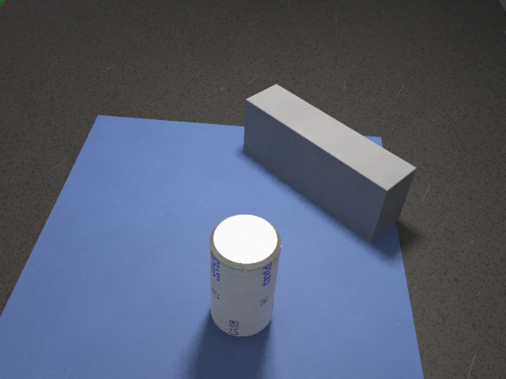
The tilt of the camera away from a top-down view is 46 deg.
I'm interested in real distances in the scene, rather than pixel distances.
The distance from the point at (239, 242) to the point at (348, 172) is 19.6 centimeters.
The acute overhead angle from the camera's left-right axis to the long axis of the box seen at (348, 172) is 47 deg.
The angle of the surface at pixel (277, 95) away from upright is 90 deg.
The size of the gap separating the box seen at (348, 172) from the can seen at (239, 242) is 15.1 centimeters.
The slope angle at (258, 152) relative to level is 90 deg.
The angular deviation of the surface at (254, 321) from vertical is 0 deg.
